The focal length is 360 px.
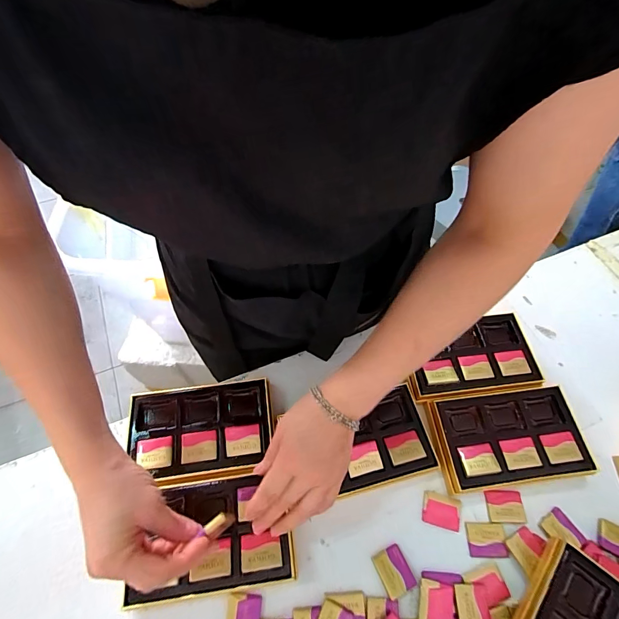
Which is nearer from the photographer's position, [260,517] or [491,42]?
[491,42]

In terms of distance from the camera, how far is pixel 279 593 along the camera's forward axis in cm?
36.9

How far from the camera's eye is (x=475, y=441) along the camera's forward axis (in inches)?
16.54

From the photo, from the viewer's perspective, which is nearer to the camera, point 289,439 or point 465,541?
point 289,439

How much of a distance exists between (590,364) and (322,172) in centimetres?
54.2

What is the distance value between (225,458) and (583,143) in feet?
1.34

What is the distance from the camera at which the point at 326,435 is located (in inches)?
13.09

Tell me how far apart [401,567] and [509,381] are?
0.821 ft

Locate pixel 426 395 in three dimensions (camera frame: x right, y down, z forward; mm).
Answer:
(145, 107, 445)

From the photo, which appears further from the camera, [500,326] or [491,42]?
[500,326]

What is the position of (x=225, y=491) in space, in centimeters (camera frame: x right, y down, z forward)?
(-9.1, 19.6, 38.8)

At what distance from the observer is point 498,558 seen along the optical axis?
388 millimetres

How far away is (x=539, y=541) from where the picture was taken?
0.39 m

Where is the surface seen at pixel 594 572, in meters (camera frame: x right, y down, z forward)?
(0.278, 0.256, 0.350)

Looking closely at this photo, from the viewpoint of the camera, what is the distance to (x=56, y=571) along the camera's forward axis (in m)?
0.38

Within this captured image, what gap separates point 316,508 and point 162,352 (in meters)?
0.77

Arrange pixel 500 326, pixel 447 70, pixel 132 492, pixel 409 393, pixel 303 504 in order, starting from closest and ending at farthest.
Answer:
1. pixel 447 70
2. pixel 132 492
3. pixel 303 504
4. pixel 409 393
5. pixel 500 326

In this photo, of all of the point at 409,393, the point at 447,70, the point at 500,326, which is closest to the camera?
the point at 447,70

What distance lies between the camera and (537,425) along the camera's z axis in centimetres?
42.8

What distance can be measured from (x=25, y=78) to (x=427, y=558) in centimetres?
49.0

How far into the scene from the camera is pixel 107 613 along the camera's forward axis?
360 millimetres

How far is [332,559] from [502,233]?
36.5cm

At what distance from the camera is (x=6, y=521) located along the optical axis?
397 millimetres
